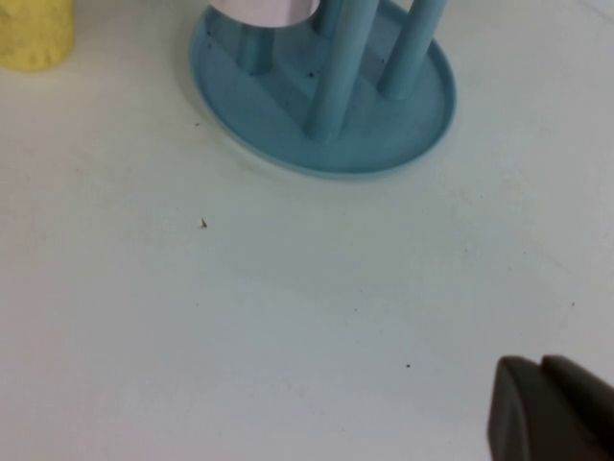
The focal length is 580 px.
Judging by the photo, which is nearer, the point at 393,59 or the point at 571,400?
the point at 571,400

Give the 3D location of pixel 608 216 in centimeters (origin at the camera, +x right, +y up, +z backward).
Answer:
(20.9, 1.8, -40.4)

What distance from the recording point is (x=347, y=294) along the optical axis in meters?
0.34

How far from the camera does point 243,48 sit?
0.40 m

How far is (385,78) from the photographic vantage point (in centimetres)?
41.3

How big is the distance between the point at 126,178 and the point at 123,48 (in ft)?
0.35

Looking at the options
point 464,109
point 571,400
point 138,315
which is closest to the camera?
point 571,400

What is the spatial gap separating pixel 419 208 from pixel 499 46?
19.0 cm

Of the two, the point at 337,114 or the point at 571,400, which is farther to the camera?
the point at 337,114

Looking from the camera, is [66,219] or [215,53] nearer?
[66,219]

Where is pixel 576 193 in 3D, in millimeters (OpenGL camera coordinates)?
(189, 35, -410)

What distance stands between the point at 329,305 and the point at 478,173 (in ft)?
0.50

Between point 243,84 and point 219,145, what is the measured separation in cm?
5.5

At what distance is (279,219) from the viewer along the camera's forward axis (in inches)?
13.86

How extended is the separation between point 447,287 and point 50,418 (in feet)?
0.74

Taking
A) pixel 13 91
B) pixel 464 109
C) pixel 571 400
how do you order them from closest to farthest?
1. pixel 571 400
2. pixel 13 91
3. pixel 464 109

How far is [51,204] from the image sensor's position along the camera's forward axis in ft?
1.08

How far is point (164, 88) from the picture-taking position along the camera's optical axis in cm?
38.7

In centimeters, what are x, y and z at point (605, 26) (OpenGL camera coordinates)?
(26.7, 19.2, -51.9)

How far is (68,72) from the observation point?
37.9 centimetres

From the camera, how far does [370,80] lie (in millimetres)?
425

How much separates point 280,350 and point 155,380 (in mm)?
65

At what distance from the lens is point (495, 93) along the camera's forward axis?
0.45m
